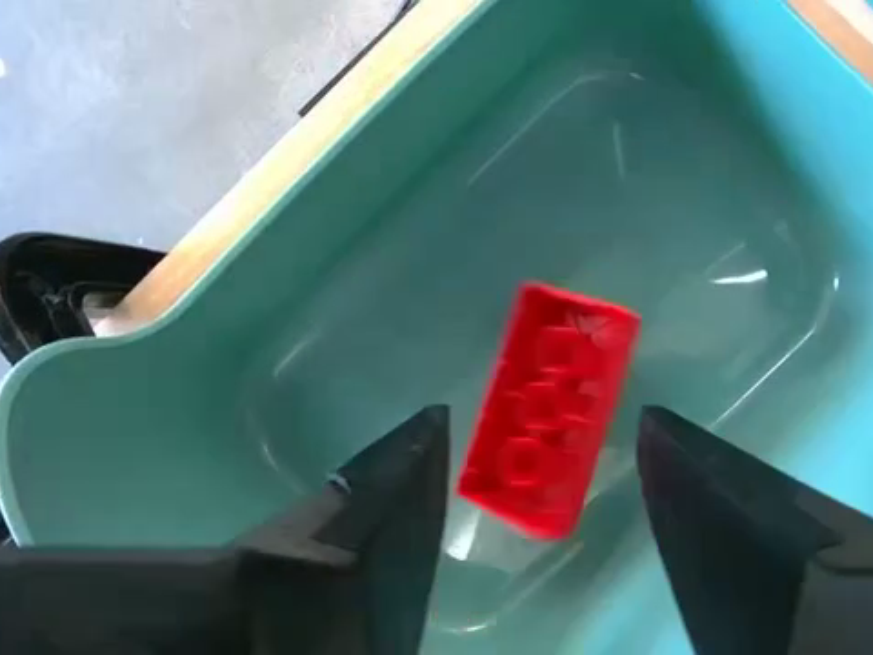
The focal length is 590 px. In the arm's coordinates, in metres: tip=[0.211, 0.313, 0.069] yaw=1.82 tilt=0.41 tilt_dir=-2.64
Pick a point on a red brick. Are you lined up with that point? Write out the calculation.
Red brick: at (548, 410)
Going straight down, the gripper lands at: (557, 420)
Gap right in the picture ≈ -0.002 m
Gap up in the picture ≈ 0.003 m
Picture right, in the arm's axes = (cos(yaw), sin(yaw)) = (cos(1.82), sin(1.82)) = (-0.247, 0.969)
Picture up, in the arm's axes = (-sin(yaw), cos(yaw)) = (-0.969, -0.247)
Move = gap right × picture right + gap up × picture up = -0.002 × (-0.247, 0.969) + 0.003 × (-0.969, -0.247) = (-0.002, -0.003) m
New position = tip + move = (0.211, 0.313) + (-0.002, -0.003) = (0.209, 0.310) m
Length of the move = √((-0.002)² + (-0.003)²) = 0.004 m
Lined up (within 0.02 m)? 0.004 < 0.02, so yes
